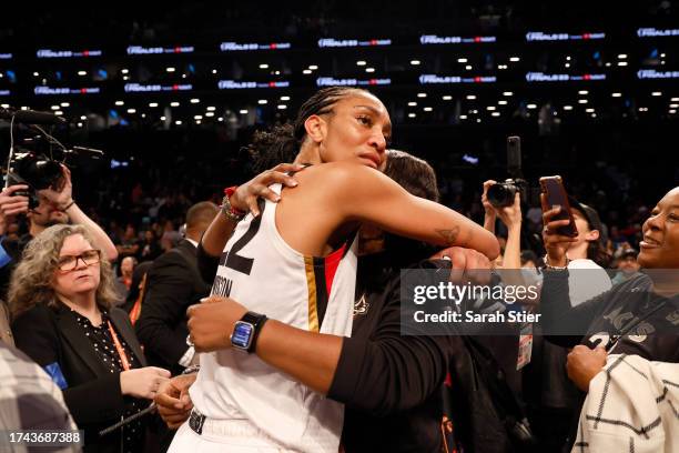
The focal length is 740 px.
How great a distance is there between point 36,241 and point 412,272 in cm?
178

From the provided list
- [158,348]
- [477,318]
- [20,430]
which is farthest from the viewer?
[158,348]

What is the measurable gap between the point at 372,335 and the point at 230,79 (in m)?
17.3

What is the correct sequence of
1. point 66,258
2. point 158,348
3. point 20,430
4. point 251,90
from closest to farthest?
point 20,430
point 66,258
point 158,348
point 251,90

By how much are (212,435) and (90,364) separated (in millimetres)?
1256

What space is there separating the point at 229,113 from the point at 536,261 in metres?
15.0

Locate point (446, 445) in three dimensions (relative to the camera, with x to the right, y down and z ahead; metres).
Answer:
(0.28, 0.58, 1.94)

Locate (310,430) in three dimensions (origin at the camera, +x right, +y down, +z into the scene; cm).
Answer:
(-6, 45, 162)

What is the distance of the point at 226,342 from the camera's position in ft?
5.16

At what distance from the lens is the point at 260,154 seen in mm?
2229

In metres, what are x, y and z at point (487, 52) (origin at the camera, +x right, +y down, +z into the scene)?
(3.63, -4.25, 18.05)

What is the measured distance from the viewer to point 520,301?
96.4 inches

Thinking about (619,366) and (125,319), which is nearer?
(619,366)

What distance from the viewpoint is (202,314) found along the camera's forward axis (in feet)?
5.33

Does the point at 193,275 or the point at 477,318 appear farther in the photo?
the point at 193,275

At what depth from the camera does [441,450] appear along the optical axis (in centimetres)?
188

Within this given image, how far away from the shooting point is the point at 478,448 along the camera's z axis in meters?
2.08

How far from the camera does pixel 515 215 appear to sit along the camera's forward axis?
2723 millimetres

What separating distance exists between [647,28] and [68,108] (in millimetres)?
14606

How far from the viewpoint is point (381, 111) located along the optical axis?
1.92 m

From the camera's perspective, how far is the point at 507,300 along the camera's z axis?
232 cm

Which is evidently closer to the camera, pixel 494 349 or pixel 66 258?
pixel 494 349

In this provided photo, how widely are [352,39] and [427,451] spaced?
57.2 ft
